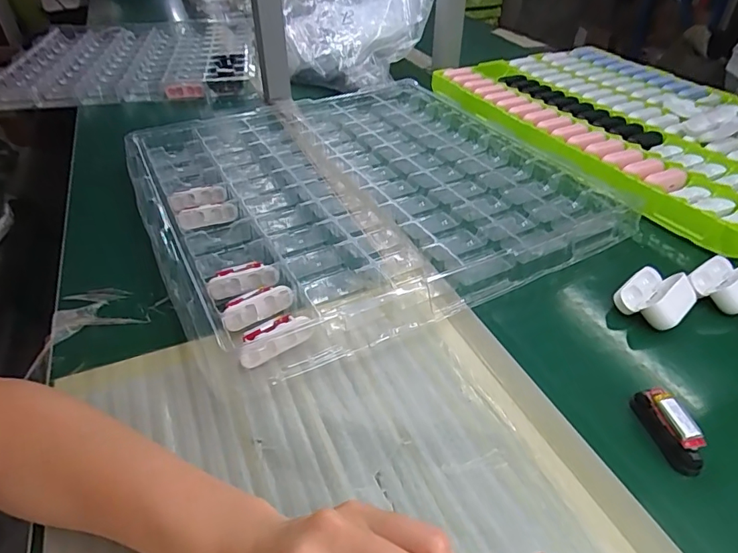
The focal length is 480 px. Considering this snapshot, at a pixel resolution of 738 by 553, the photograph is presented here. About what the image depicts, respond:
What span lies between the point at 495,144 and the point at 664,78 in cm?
43.1

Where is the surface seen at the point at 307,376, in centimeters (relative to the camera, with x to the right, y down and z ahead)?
(-4.7, 7.6, 36.7)

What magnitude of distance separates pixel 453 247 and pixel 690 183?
319 mm

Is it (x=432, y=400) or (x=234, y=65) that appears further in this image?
(x=234, y=65)

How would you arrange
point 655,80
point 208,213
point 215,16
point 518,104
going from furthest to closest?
point 215,16
point 655,80
point 518,104
point 208,213

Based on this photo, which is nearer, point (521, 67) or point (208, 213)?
point (208, 213)

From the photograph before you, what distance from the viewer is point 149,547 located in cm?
24.8

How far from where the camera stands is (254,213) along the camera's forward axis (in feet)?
1.78

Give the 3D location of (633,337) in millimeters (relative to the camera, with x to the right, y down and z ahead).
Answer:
(234, 54, 426)

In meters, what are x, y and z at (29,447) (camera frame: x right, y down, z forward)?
(-0.188, 0.095, 0.267)

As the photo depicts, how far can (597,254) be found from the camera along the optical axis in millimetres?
494

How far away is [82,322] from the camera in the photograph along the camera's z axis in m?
0.42

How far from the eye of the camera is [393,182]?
623 millimetres

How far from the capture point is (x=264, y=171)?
619mm

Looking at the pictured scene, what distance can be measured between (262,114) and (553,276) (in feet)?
1.60

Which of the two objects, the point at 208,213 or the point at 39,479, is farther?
the point at 208,213

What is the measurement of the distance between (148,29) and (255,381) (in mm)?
1078

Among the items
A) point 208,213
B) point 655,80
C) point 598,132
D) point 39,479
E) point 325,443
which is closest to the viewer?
point 39,479

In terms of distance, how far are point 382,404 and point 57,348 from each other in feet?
0.89

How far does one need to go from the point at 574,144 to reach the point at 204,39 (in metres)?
0.89

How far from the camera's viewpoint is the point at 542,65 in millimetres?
905

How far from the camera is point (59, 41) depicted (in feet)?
3.42

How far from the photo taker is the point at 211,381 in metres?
0.37
